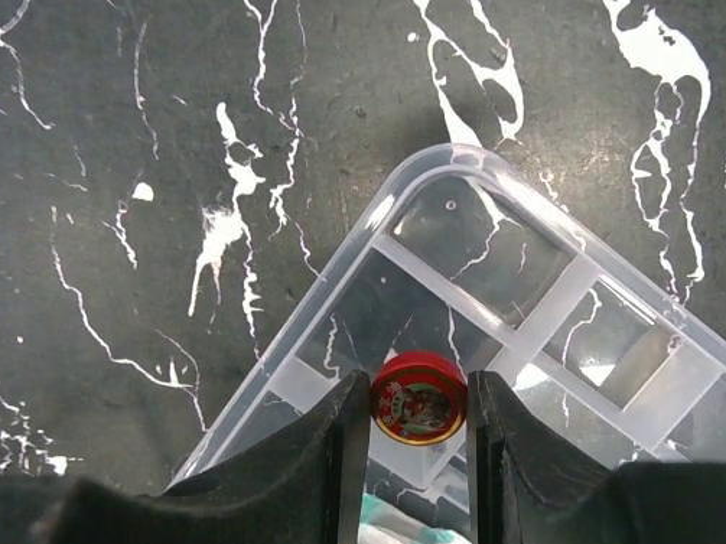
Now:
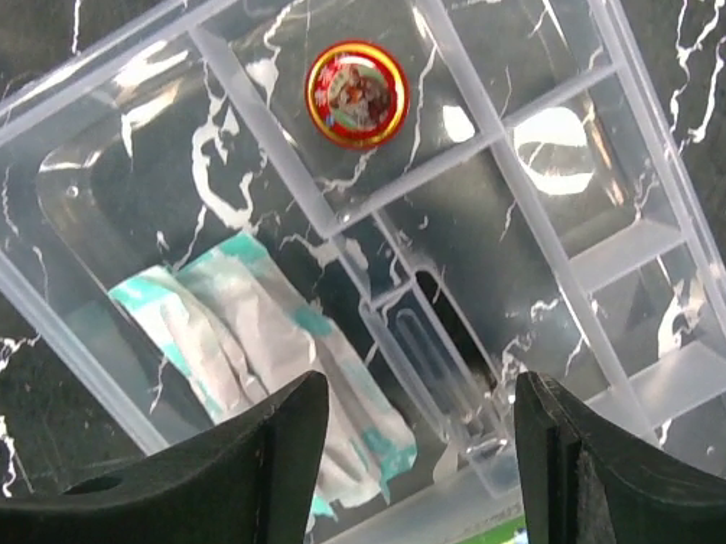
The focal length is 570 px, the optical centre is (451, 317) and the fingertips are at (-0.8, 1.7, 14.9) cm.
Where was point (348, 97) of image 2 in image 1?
[411, 411]
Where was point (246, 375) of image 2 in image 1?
out of view
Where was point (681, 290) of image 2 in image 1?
out of view
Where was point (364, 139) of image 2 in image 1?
[438, 436]
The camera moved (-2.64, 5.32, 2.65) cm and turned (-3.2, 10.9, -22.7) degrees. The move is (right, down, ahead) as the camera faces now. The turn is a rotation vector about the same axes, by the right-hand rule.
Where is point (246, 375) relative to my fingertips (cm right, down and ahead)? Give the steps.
Match in image 1: out of view, so can't triangulate
Depth ≈ 15.5 cm
Right of the camera = (x - centre x) · depth / focal length = (246 - 451) · 15.5 / 570 = -5.6 cm
Down from the camera = (y - centre y) · depth / focal length = (375 - 317) · 15.5 / 570 = 1.6 cm
Offset = (right, down, depth) - fingertips = (-5.6, 1.6, 15.5) - (-0.8, 1.7, 14.9) = (-4.8, -0.1, 0.6) cm
Between the fingers? maybe
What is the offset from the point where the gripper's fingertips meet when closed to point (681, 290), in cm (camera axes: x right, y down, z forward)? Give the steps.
Match in image 1: out of view, so can't triangulate
Depth ≈ 17.6 cm
Right of the camera = (x - centre x) · depth / focal length = (681 - 451) · 17.6 / 570 = 7.1 cm
Down from the camera = (y - centre y) · depth / focal length = (290 - 317) · 17.6 / 570 = -0.8 cm
Offset = (right, down, depth) - fingertips = (7.1, -0.8, 17.6) - (-0.8, 1.7, 14.9) = (7.9, -2.5, 2.7) cm
Between the fingers? no
